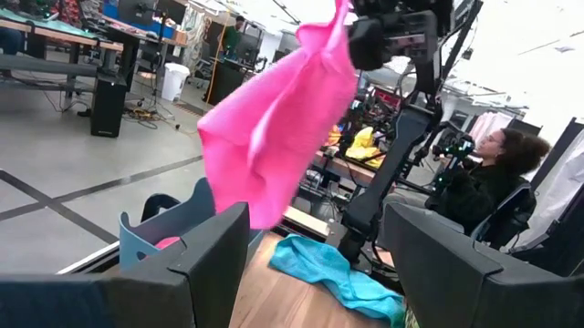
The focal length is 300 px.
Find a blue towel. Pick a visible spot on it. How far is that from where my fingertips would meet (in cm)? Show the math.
Where the fingertips would meet: pixel (321, 218), depth ~ 11.0 cm
Blue towel: pixel (307, 259), depth ~ 67.6 cm
Ahead = object depth - fingertip depth = 67.6 - 11.0 = 56.6 cm
Right of the fingertips ~ 2.0 cm
Down from the fingertips ~ 19.3 cm
Distance = sqrt(ahead**2 + right**2 + down**2) = sqrt(56.6**2 + 2.0**2 + 19.3**2) = 59.8 cm
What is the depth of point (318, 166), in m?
1.83
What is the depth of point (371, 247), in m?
0.76
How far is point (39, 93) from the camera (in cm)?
367.4
